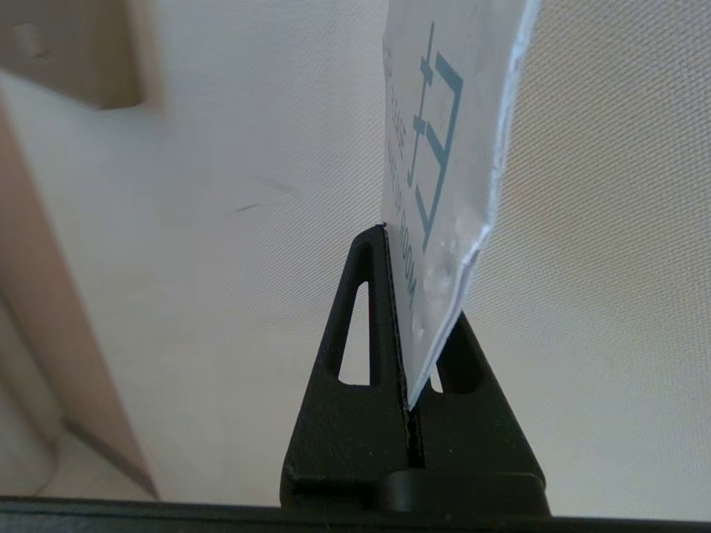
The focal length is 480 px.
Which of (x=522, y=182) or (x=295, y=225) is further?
(x=295, y=225)

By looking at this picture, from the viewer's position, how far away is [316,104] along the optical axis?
0.161 metres

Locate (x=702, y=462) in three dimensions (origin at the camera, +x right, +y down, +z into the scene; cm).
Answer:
(12.8, 7.3, 17.8)

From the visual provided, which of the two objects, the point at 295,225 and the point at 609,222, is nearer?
the point at 609,222

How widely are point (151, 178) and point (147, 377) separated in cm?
23.2

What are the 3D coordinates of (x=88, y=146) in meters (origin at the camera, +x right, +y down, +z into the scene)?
(-0.137, -0.061, 0.239)

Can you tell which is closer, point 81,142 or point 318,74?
point 318,74

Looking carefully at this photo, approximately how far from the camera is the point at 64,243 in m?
0.324

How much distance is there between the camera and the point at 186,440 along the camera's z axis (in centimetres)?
44.4

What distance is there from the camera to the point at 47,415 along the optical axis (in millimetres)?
855

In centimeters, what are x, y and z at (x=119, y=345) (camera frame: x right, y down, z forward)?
(-19.5, 6.5, 38.7)

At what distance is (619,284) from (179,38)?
17.2 centimetres

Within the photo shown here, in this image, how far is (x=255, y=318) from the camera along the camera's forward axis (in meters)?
0.262

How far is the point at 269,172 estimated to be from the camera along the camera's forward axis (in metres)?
0.190

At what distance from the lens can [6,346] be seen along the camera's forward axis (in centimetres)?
72.2

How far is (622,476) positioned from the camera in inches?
7.95

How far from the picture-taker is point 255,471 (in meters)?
0.406

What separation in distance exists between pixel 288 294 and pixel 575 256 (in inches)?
5.22

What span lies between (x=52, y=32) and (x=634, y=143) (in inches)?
7.69

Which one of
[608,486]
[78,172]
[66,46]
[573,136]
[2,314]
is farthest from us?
[2,314]

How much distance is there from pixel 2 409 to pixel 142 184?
0.692m

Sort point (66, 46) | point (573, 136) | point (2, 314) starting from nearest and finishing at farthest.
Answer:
point (573, 136)
point (66, 46)
point (2, 314)

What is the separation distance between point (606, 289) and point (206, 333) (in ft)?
0.758
